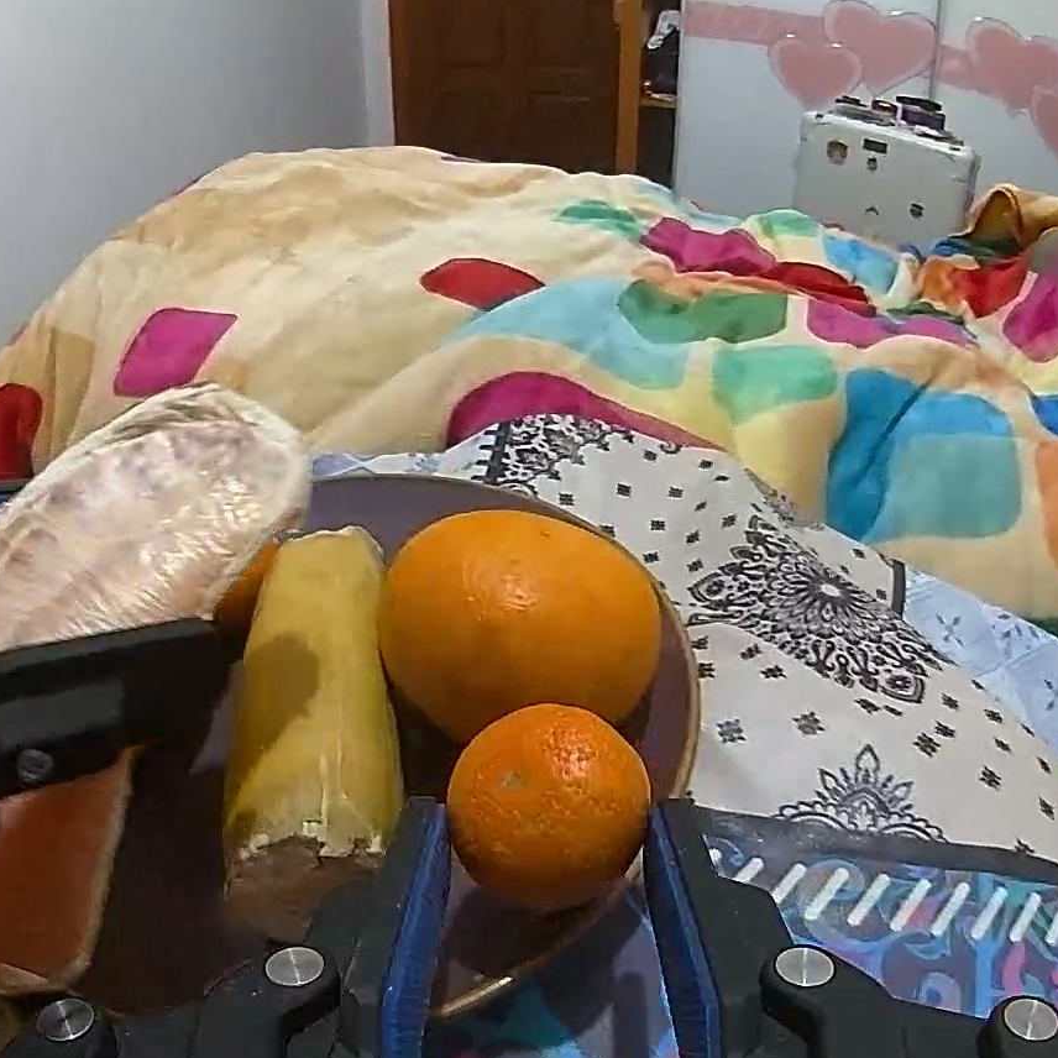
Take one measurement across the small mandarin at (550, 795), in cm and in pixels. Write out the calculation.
Real span ≈ 3.3 cm
Edge pixels: (528, 907), (568, 704)
Span in the image = sqrt((568 - 528)^2 + (907 - 704)^2) = 207 px
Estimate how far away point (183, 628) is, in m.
0.10
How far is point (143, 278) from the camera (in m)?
0.54
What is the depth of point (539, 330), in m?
0.39
